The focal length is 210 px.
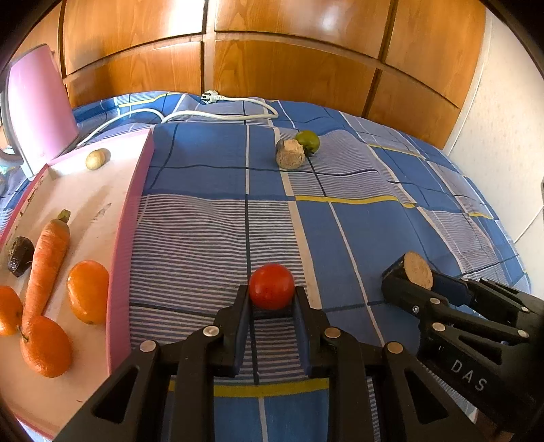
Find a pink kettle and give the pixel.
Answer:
[41, 109]

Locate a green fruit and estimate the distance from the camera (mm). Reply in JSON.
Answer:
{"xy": [308, 141], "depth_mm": 236}

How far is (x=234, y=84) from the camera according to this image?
0.352 metres

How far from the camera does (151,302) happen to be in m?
0.111

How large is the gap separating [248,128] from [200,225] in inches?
6.71

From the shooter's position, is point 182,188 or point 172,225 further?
point 182,188

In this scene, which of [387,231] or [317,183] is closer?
[387,231]

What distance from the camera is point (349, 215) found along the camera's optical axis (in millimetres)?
187

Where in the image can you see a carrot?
[48,258]

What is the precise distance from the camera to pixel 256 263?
14.3 cm

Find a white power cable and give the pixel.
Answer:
(221,117)

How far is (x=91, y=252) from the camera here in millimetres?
120

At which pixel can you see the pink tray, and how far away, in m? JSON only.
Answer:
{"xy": [129, 211], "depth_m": 0.130}

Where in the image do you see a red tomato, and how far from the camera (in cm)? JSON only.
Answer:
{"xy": [271, 286], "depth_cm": 10.7}

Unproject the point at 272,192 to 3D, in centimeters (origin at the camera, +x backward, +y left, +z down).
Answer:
(-19.6, -0.2, -4.2)

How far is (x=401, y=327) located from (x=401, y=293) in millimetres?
30

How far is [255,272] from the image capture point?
0.115 m

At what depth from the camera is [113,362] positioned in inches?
2.46

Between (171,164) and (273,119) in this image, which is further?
(273,119)

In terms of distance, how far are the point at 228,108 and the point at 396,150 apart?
0.324 m

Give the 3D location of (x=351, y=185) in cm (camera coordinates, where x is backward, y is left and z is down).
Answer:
(-21.9, -9.1, -5.8)

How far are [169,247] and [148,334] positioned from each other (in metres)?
0.065

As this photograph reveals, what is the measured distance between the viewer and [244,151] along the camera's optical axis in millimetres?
233
